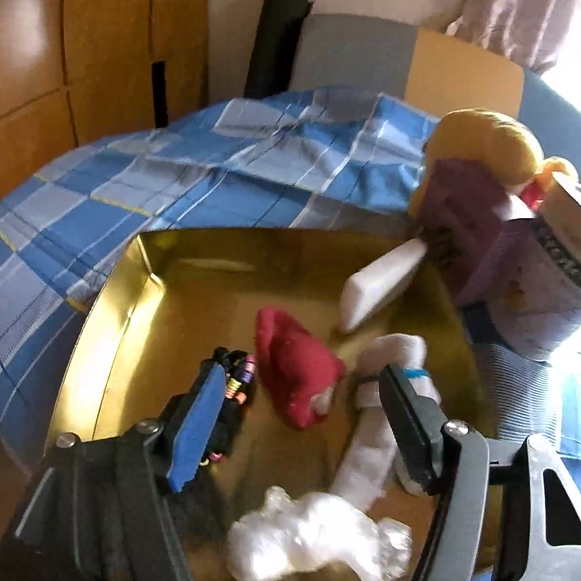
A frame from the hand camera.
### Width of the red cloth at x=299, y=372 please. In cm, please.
6.8 cm

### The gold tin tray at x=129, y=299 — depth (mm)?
238 mm

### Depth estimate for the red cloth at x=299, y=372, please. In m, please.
0.182 m

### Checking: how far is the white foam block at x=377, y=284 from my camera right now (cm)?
21.2 cm

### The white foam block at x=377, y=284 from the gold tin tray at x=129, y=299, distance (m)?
0.212 m

